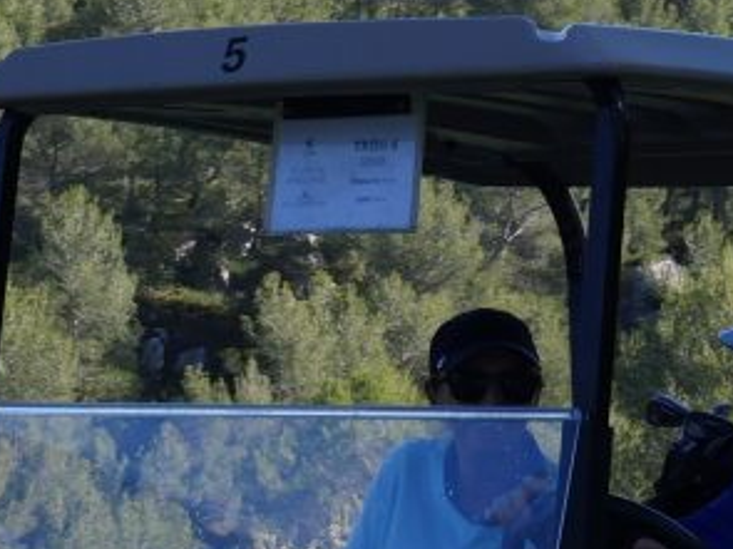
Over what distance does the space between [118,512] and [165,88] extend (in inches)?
24.6

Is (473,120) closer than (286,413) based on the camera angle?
No

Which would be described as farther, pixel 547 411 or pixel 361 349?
pixel 361 349

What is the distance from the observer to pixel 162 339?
163 ft

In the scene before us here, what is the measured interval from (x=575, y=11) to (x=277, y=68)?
71767 mm

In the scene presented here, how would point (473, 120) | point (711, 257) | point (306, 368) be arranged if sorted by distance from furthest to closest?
point (711, 257), point (306, 368), point (473, 120)

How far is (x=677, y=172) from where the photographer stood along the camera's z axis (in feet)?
17.5

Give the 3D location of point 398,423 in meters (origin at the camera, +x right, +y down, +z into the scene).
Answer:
(0.05, 0.21, 3.73)

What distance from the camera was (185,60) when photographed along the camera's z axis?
3.80 metres

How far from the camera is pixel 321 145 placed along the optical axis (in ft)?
12.6

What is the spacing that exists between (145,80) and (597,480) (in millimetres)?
870

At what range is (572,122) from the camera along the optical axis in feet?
15.7

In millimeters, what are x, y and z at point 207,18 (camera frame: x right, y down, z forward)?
(-4099, -6620, 69484)

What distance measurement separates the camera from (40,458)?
13.1 feet

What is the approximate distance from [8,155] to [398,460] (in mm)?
890

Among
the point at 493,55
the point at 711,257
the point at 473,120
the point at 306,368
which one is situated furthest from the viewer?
the point at 711,257

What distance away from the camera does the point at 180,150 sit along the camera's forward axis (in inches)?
915

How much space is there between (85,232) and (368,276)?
6.07 meters

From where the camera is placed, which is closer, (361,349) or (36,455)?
(36,455)

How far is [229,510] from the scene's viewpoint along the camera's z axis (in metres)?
3.79

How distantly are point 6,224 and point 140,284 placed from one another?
42.9m

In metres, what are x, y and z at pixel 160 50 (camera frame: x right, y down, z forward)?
(-0.29, -0.32, 3.85)

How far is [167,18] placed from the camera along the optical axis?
67665mm
